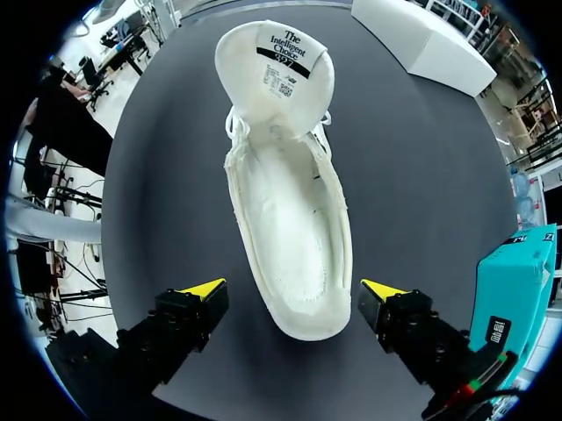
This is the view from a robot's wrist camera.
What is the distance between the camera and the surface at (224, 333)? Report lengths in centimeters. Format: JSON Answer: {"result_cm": 19.1}
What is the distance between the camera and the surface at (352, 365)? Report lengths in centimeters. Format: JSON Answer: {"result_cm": 18.2}
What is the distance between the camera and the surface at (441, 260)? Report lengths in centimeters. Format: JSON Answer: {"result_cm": 20.1}
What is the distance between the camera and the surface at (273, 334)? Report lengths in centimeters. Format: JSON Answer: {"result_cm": 19.1}
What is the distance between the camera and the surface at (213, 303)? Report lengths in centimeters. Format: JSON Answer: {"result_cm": 8.6}
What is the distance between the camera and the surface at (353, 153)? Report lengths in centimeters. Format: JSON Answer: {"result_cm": 22.2}
